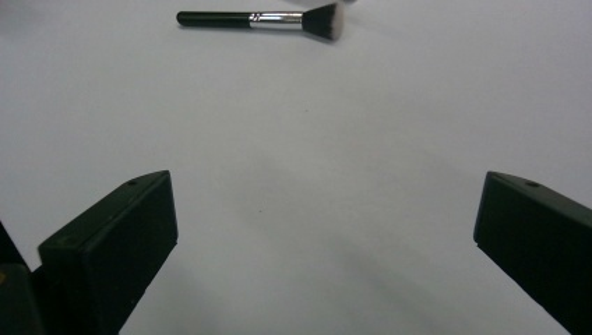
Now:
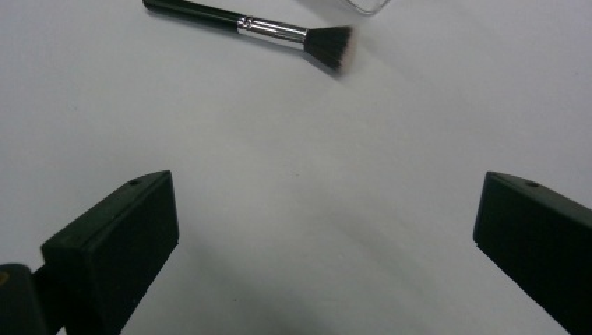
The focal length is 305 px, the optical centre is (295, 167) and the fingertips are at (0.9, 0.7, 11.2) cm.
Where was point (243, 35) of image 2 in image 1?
[254, 28]
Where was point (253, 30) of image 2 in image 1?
[261, 21]
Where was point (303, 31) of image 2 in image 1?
[300, 13]
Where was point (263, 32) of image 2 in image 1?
[269, 21]
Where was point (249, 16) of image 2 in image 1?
[257, 11]
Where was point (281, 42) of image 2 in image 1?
[284, 26]
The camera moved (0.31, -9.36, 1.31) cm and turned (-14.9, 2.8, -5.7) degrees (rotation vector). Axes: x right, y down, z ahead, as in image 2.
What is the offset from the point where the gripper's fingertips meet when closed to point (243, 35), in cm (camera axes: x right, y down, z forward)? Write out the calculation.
Same point in image 1: (254, 28)
Lens distortion: small
With the camera's turn undone = (254, 28) rotated by (14.9, -2.8, 5.7) degrees = (251, -90)
Shift in y = -90 - 35 = -125 px
Pixels from centre = -90 - 167 = -257 px
Depth = (focal length × move down - pixels from centre × move ahead) / shift = (305 × (-9.36) - (-257) × 1.31) / (-125) = (-2854.8 - (-336.67)) / (-125) = -2518.13 / (-125) = 20.1 cm
Right of the camera = (x - centre x) × depth / focal length = (243 - 295) × 20.1 / 305 = -3.4 cm
Down from the camera = (y - centre y) × depth / focal length = (35 - 167) × 20.1 / 305 = -8.7 cm
Offset = (right, down, depth) - fingertips = (-3.4, -8.7, 20.1) - (0.9, 0.7, 11.2) = (-4.3, -9.4, 8.9) cm
Would closing now pinch that exact spot? no
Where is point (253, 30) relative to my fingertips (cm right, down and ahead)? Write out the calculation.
Same point in image 1: (261, 21)
Lens distortion: small
With the camera's turn undone = (261, 21) rotated by (14.9, -2.8, 5.7) degrees = (260, -99)
Shift in y = -99 - 30 = -129 px
Pixels from centre = -99 - 167 = -266 px
Depth = (focal length × move down - pixels from centre × move ahead) / shift = (305 × (-9.36) - (-266) × 1.31) / (-129) = (-2854.8 - (-348.46)) / (-129) = -2506.34 / (-129) = 19.4 cm
Right of the camera = (x - centre x) × depth / focal length = (253 - 295) × 19.4 / 305 = -2.7 cm
Down from the camera = (y - centre y) × depth / focal length = (30 - 167) × 19.4 / 305 = -8.7 cm
Offset = (right, down, depth) - fingertips = (-2.7, -8.7, 19.4) - (0.9, 0.7, 11.2) = (-3.6, -9.4, 8.2) cm
Would closing now pinch that exact spot? no
